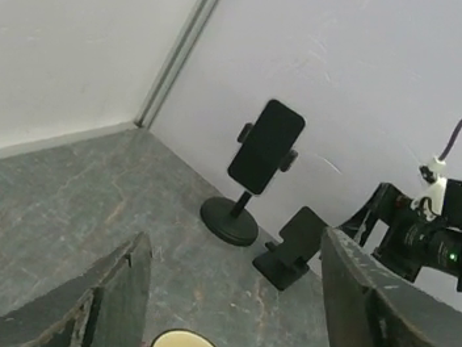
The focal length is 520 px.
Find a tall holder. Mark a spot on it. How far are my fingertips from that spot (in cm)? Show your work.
Where the fingertips would meet: at (235, 239), depth ~ 14.9 cm
Tall holder: at (267, 139), depth ~ 80.1 cm
Forward = object depth - fingertip depth = 80.1 - 14.9 = 65.2 cm
Right of the fingertips ~ 4.2 cm
Down from the fingertips ~ -7.3 cm
Total distance = sqrt(forward**2 + right**2 + down**2) = sqrt(65.2**2 + 4.2**2 + (-7.3)**2) = 65.7 cm
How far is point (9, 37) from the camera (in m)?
0.654
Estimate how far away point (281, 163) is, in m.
0.800
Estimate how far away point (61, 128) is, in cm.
86.2
